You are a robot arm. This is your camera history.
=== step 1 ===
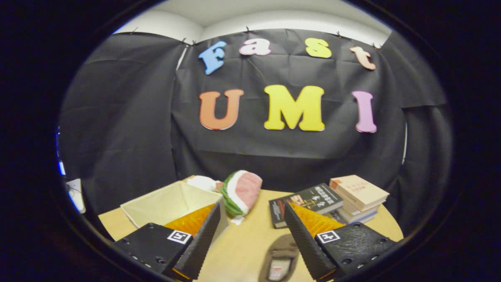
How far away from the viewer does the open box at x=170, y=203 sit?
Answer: 338 mm
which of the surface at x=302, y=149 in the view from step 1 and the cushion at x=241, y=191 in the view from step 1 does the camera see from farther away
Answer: the surface at x=302, y=149 in the view from step 1
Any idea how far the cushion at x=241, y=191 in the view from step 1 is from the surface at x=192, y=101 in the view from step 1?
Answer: 847 mm
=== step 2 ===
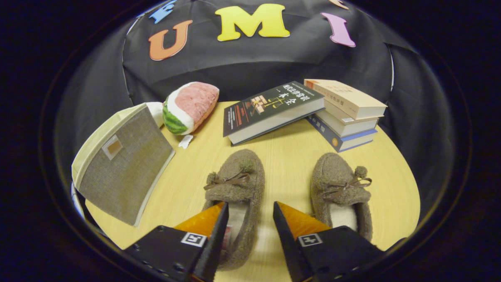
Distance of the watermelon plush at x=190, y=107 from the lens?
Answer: 356 mm
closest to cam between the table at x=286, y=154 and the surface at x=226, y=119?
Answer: the table at x=286, y=154
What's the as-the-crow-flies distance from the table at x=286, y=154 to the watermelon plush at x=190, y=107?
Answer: 304 mm
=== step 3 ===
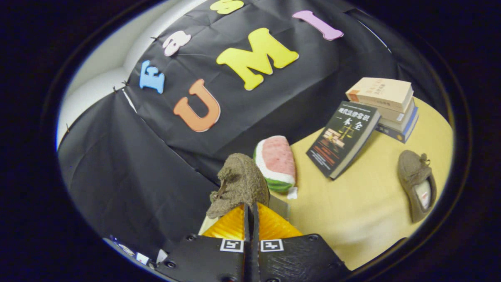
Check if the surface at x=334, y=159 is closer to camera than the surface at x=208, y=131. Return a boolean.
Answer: true
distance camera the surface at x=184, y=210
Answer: 812 mm
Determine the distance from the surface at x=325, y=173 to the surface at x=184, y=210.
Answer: 1010 mm
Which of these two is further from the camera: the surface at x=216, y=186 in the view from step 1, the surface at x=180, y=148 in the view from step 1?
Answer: the surface at x=180, y=148 in the view from step 1
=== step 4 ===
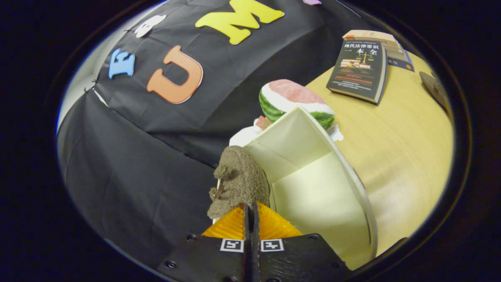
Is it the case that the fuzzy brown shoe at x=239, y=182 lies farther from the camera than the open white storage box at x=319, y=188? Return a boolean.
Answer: false
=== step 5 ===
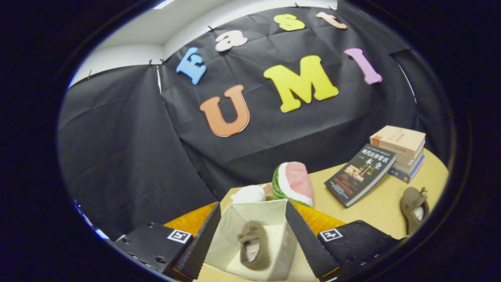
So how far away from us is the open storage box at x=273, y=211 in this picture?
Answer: 320 mm
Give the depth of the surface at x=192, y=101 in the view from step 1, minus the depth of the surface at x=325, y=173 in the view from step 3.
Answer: 573 mm
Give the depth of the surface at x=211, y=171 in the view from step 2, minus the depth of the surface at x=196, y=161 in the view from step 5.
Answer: -702 mm
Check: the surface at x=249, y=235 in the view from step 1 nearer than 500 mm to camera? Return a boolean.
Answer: true
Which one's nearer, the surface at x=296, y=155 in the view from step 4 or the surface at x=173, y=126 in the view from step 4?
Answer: the surface at x=296, y=155 in the view from step 4
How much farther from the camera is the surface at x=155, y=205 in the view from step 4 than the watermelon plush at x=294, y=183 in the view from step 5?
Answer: 133 mm
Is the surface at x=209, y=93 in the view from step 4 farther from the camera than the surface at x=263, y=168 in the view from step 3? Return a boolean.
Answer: true
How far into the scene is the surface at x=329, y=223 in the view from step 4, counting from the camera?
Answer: 153 mm
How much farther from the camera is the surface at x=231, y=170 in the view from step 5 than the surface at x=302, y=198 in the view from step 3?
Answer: 535 mm
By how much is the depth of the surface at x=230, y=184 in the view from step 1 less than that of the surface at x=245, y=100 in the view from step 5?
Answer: 296 mm
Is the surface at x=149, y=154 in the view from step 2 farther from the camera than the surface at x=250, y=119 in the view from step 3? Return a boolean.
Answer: false
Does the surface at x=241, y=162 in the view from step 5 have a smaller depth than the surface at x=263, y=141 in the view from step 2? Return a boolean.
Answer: false
